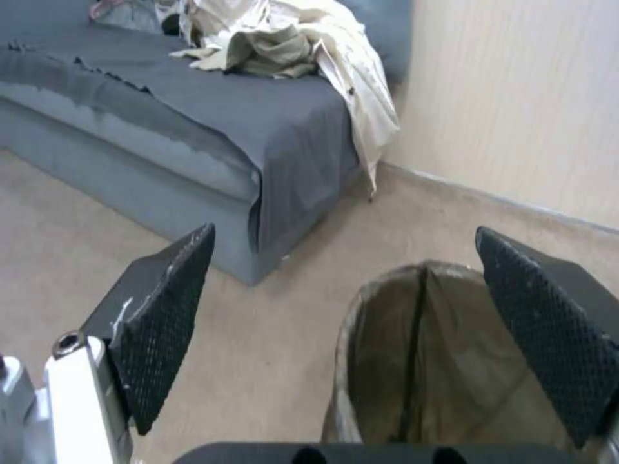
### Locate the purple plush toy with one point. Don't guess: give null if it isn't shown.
null

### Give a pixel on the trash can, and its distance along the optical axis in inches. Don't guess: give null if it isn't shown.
(426, 367), 15 inches

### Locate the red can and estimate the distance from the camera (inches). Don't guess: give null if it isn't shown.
null

